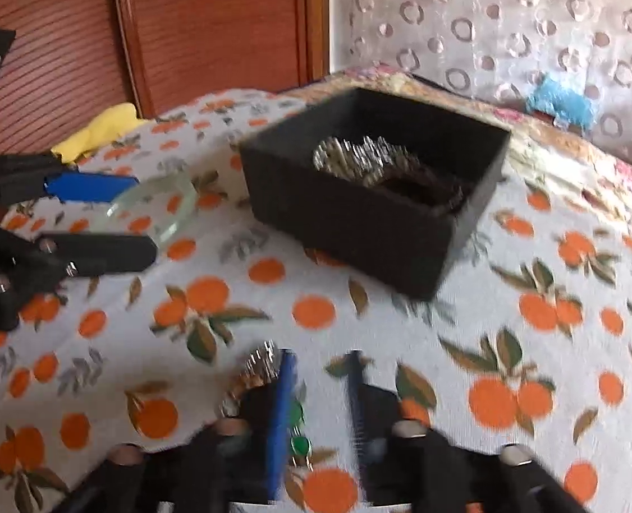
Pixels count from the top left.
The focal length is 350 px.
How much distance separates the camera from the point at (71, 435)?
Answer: Roughly 4.8 inches
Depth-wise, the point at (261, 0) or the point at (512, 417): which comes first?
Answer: The point at (512, 417)
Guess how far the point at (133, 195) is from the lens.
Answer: Roughly 7.5 inches
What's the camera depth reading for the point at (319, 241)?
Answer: Roughly 7.7 inches
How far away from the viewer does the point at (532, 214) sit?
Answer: Roughly 8.6 inches
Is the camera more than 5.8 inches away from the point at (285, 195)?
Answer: Yes
